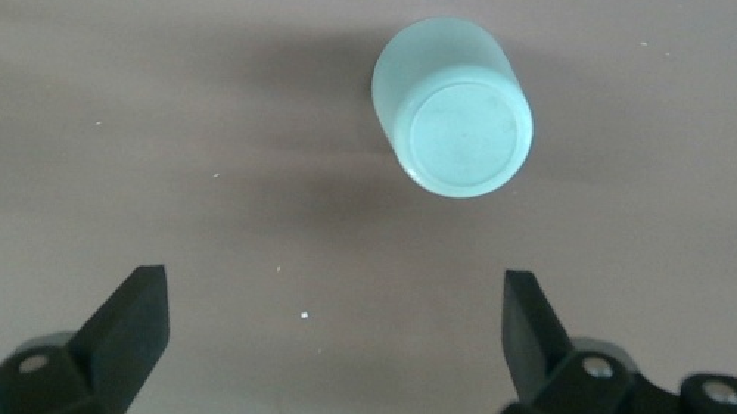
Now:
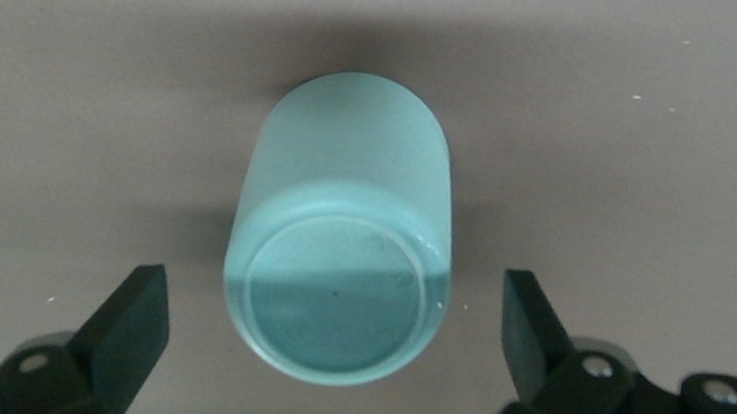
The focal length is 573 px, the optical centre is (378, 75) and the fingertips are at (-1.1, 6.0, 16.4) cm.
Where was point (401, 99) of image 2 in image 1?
[481, 32]
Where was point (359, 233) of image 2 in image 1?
[481, 96]
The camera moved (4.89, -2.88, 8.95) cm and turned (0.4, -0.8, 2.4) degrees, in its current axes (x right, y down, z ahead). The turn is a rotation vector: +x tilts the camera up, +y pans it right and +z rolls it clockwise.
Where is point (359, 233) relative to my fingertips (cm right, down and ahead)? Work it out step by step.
Match in image 1: (481, 96)
Lens distortion: small
With the camera's turn undone = (481, 96) rotated by (-0.4, 0.8, -2.4) degrees = (490, 96)
Shift in y = 96 − 233 = -137 px
Pixels from centre = 96 − 75 = 21 px
Depth = (focal length × move down − pixels from centre × move ahead) ÷ shift = (573 × (-2.88) − 21 × 8.95) ÷ (-137) = (-1650.24 − 187.95) ÷ (-137) = -1838.19 ÷ (-137) = 13.4 cm
Right of the camera = (x − centre x) × depth ÷ focal length = (359 − 378) × 13.4 ÷ 573 = -0.4 cm
Down from the camera = (y − centre y) × depth ÷ focal length = (233 − 75) × 13.4 ÷ 573 = 3.7 cm
From the fingertips = (right, down, depth) − fingertips = (-0.4, 3.7, 13.4) − (-1.1, 6.0, 16.4) = (0.7, -2.3, -3.0) cm
Between the fingers? no
